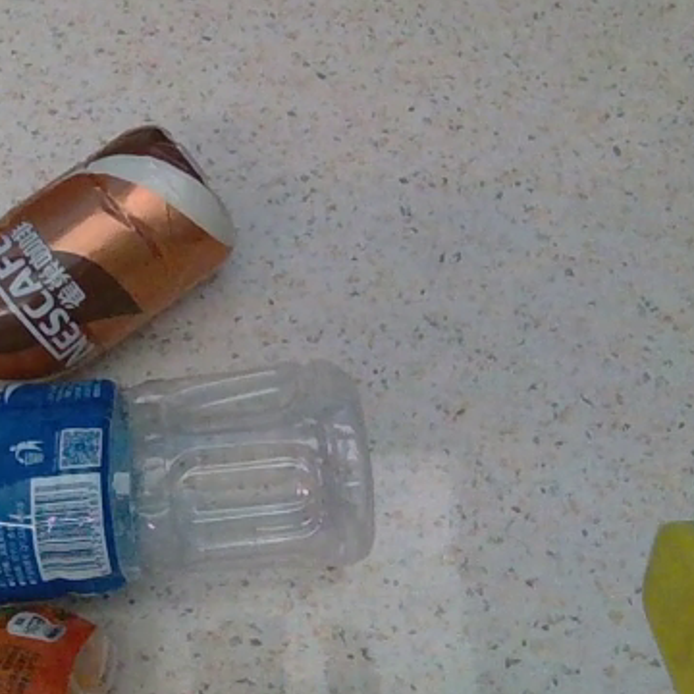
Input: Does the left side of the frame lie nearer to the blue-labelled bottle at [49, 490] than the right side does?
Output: yes
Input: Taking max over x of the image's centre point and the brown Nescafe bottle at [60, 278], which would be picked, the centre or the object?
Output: the centre
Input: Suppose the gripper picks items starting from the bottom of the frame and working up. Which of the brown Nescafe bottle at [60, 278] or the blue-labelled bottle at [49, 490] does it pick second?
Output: the brown Nescafe bottle
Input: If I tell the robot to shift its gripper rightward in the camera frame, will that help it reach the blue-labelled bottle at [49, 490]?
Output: no
